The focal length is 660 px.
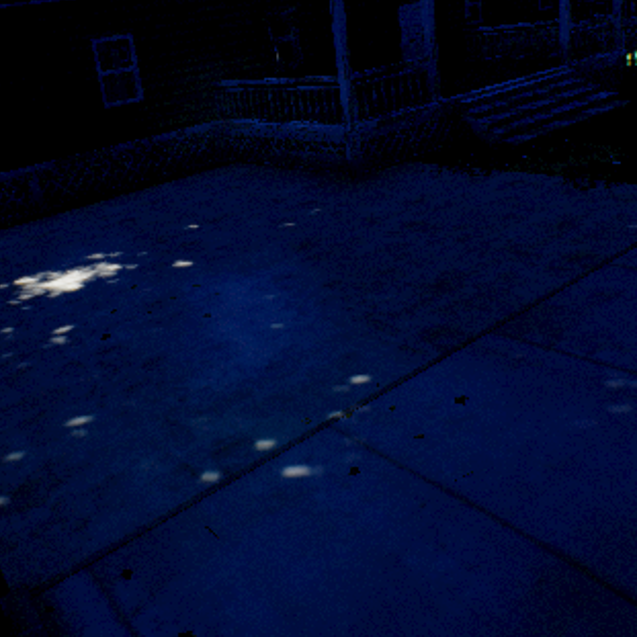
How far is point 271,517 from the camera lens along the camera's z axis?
4788mm

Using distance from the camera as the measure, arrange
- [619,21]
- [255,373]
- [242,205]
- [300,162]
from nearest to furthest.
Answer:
[255,373] < [242,205] < [300,162] < [619,21]

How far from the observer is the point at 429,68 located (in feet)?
44.6

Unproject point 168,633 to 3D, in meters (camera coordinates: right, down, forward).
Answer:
(-0.87, 1.72, 3.98)

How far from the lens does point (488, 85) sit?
15.9 m

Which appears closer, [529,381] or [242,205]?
[529,381]

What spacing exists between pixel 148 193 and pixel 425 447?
1066 cm

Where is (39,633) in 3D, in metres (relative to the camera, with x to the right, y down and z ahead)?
(-1.62, 1.78, 3.98)

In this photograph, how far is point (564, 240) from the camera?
349 inches

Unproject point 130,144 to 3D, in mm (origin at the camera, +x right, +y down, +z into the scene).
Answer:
(-4462, -4119, 14635)

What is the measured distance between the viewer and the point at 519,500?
4.69 metres

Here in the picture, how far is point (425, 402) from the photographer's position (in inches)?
231

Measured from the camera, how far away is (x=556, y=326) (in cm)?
681

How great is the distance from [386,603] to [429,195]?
27.4 feet

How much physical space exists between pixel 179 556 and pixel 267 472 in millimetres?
952

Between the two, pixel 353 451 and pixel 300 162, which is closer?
pixel 353 451

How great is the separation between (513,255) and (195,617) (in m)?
6.06

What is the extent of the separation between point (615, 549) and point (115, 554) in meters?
3.05

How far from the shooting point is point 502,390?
5903 mm

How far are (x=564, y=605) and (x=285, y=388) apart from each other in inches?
114

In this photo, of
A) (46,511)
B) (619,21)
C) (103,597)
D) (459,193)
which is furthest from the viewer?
(619,21)

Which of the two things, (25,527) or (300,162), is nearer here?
(25,527)

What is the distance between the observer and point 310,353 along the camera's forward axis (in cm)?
684
